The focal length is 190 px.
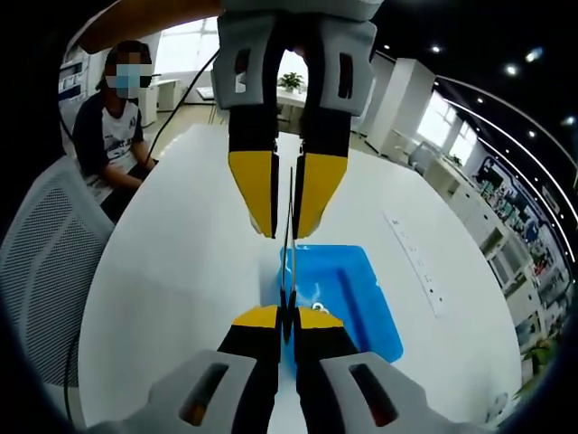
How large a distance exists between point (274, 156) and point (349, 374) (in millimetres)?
93

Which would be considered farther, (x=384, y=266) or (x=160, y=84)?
(x=160, y=84)

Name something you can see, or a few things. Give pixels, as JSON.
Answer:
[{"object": "person", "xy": [113, 127]}]

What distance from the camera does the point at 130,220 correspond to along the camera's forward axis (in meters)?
0.242

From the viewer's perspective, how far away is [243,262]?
257 millimetres

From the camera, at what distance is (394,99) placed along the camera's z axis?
9.794 feet

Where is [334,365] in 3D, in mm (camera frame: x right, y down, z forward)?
(15, 51, 52)

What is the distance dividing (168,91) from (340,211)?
4373mm

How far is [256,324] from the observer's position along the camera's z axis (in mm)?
82

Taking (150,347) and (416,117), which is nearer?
(150,347)

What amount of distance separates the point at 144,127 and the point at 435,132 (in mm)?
6271

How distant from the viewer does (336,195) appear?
449 mm

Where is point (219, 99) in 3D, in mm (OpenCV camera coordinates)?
(-34, -58, 73)

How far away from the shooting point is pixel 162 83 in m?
2.334

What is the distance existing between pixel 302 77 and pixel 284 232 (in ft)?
10.979

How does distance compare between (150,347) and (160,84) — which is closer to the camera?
(150,347)

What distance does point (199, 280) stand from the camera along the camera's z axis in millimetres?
217

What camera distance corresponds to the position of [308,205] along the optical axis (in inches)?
3.66
